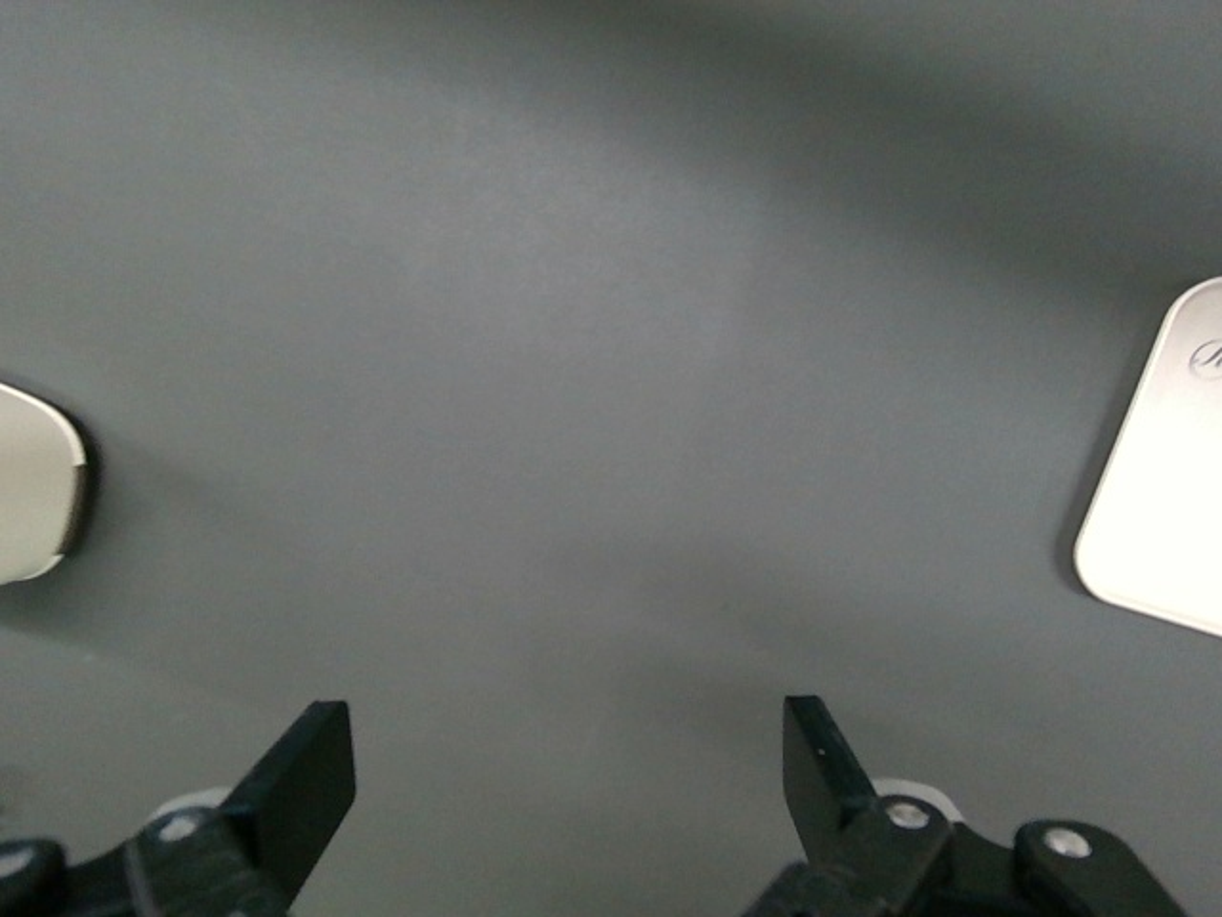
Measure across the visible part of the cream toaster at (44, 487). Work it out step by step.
Real size ≈ 12.0 cm
Opposite edges: (44, 402), (44, 572)
Size in the image = 572 - 402 = 170 px
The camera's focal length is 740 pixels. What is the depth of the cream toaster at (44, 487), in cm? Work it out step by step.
Depth = focal length · real size / size in the image = 740 · 12.0 / 170 = 52.2 cm
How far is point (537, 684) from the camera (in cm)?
53.7
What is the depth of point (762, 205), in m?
0.483
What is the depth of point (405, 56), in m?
0.485
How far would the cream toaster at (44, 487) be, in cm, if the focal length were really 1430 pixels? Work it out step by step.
Depth = focal length · real size / size in the image = 1430 · 12.0 / 170 = 100.9 cm
